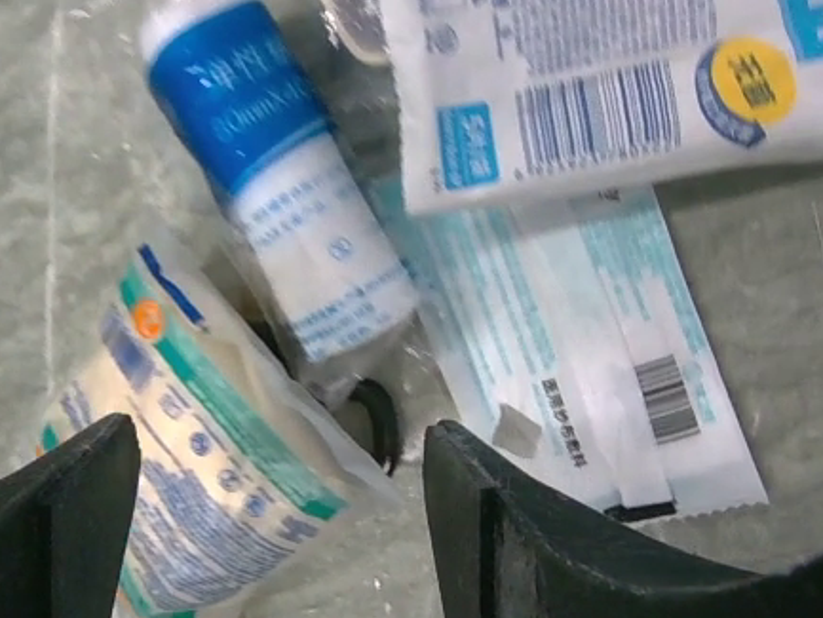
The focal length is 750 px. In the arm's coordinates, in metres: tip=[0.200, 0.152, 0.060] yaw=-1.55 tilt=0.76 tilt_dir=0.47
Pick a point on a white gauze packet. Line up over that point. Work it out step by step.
White gauze packet: pixel (588, 40)
Where the gripper would land: (321, 407)
Offset right in the picture ≈ 0.050 m
Offset up in the picture ≈ 0.074 m
Picture right, in the arm's axes = (cos(yaw), sin(yaw)) = (cos(-1.55), sin(-1.55)) = (0.021, -1.000)
Picture up, in the arm's axes = (-sin(yaw), cos(yaw)) = (1.000, 0.021)
Move = offset right × picture right + offset up × picture up = 0.050 × (0.021, -1.000) + 0.074 × (1.000, 0.021) = (0.075, -0.048) m
Goal = tip + move = (0.200, 0.152) + (0.075, -0.048) = (0.275, 0.104) m
Length of the move = √(0.075² + (-0.048)²) = 0.089 m
Already lined up (within 0.02 m)? 0.089 ≥ 0.02, so no
